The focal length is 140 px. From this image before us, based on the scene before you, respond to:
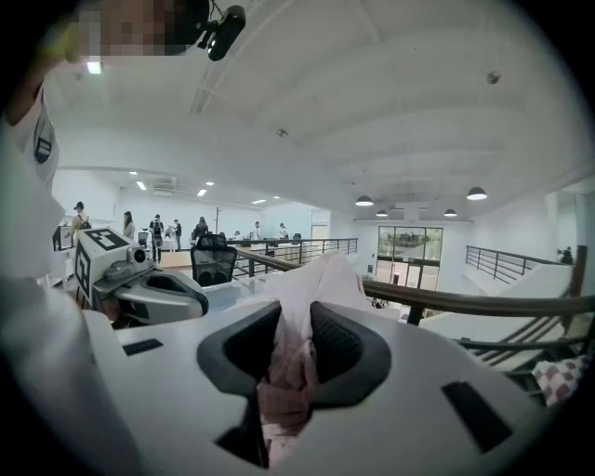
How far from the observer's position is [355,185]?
17.358 ft

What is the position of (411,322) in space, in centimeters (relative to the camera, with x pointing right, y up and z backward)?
(53.1, -41.1, -48.4)

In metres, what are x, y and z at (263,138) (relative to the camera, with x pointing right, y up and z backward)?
(-0.797, 2.220, -2.837)

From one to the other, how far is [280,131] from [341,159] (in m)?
2.53

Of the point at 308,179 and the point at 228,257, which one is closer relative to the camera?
the point at 228,257

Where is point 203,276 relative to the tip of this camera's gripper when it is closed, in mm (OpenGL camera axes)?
(-1000, -395, -1183)

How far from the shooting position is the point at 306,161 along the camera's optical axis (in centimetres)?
385.1

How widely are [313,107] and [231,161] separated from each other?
195.4cm

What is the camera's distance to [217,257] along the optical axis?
1352mm

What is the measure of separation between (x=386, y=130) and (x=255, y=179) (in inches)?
125.78

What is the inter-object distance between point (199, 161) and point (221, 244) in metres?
1.93

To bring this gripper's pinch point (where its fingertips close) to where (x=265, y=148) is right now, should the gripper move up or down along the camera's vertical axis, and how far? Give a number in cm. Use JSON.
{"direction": "up", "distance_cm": 207.5}

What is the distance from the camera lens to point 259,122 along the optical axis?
2.51 meters

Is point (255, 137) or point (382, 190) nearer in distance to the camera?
point (255, 137)

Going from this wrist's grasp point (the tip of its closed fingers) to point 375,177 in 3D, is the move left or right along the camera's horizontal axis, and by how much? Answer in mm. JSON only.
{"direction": "right", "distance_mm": 2771}

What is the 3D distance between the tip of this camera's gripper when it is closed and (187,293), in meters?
0.11

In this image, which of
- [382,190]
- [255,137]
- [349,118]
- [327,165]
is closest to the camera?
[349,118]

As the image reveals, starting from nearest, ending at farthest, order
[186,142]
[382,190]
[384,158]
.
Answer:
[186,142], [384,158], [382,190]

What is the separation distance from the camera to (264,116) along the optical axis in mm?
2352

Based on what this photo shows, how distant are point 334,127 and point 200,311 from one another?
365.3 centimetres

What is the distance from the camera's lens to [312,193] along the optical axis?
4377mm

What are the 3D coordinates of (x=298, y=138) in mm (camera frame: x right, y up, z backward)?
(25, 2406, -3088)

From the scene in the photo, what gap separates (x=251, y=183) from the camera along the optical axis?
2986 mm

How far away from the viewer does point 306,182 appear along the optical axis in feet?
13.36

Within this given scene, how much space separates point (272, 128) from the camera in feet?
9.00

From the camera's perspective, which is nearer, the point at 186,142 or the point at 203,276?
the point at 203,276

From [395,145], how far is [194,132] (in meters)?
4.45
